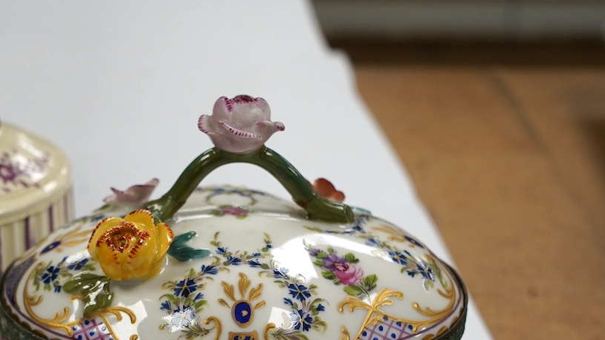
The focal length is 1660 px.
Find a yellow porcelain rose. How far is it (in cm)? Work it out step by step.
Location: (131, 246)
Edge pixels: (90, 253), (174, 237)
Size in pixels = √((174 - 90)² + (253 - 237)²) = 86 px
Real size ≈ 2.7 cm
Depth = focal length × real size / size in pixels = 1660 × 2.7 / 86 = 52.1 cm
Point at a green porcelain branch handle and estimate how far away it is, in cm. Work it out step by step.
Location: (261, 161)
Edge pixels: (147, 202), (351, 208)
Size in pixels = √((351 - 147)² + (208 - 202)²) = 204 px
Real size ≈ 6.9 cm
Depth = focal length × real size / size in pixels = 1660 × 6.9 / 204 = 56.1 cm
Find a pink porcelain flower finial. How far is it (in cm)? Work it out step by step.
Location: (239, 123)
Edge pixels: (199, 125), (283, 123)
Size in pixels = √((283 - 199)² + (125 - 123)²) = 84 px
Real size ≈ 2.7 cm
Depth = focal length × real size / size in pixels = 1660 × 2.7 / 84 = 53.4 cm
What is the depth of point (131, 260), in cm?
52.7
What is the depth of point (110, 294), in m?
0.53
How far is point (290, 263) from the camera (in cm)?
53.5
